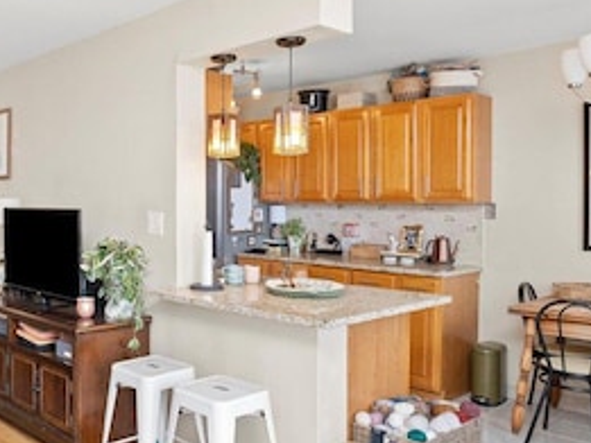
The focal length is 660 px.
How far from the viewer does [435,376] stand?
474 cm

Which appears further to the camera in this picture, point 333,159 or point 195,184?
point 333,159

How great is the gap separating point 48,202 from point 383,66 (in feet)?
9.14

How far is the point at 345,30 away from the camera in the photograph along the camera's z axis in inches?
113

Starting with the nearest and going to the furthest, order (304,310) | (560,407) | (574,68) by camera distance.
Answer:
(304,310) < (574,68) < (560,407)

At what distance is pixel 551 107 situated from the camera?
16.1 ft

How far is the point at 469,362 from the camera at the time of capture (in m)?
5.03

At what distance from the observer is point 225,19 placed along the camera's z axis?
310 cm

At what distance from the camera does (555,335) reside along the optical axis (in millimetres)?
4217

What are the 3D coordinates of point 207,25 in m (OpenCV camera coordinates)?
(-0.44, -0.97, 3.19)

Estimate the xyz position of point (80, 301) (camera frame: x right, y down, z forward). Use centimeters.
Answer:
(-112, 42, 330)

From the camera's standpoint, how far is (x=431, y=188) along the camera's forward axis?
513 cm

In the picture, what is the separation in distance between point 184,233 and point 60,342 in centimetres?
86

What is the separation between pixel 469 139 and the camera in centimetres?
495

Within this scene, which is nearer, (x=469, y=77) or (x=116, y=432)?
(x=116, y=432)

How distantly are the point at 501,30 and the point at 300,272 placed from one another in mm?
2236

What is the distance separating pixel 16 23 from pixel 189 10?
107 centimetres

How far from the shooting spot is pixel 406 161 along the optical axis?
518 centimetres

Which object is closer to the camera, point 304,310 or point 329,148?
point 304,310

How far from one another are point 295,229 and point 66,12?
6.66 ft

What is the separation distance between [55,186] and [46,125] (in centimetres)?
45

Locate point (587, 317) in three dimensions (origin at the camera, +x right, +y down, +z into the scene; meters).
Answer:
(1.50, 0.51, 4.09)

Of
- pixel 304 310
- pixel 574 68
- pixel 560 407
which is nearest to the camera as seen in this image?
pixel 304 310
